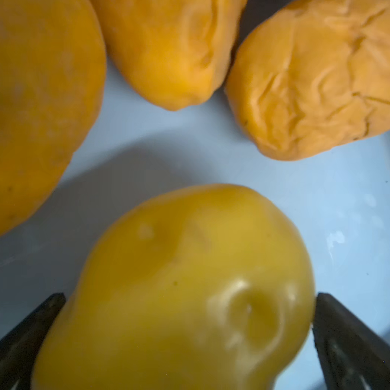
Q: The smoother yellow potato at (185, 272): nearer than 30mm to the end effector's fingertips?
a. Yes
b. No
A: b. No
